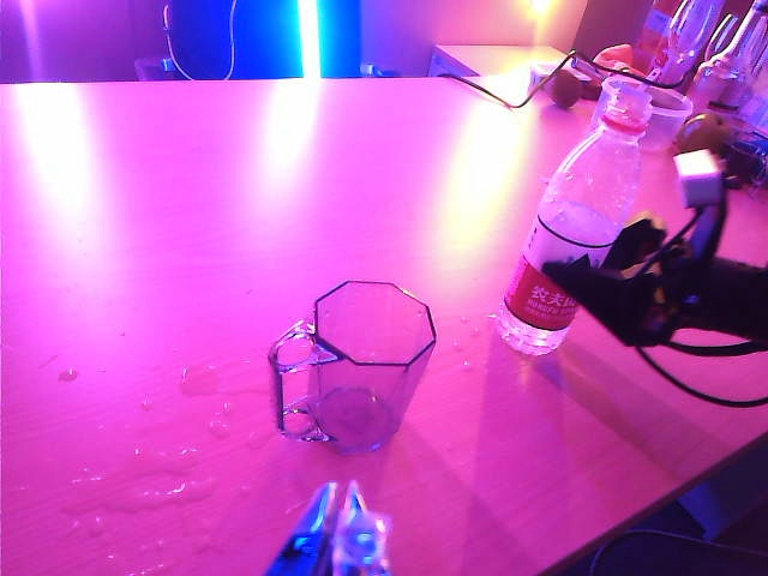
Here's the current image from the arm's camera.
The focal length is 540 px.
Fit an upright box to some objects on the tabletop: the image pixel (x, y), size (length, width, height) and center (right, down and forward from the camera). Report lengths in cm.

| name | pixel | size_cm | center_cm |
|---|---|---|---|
| clear plastic mug | [347, 376] | [9.9, 7.6, 10.5] | [-2.6, 5.9, 37.8] |

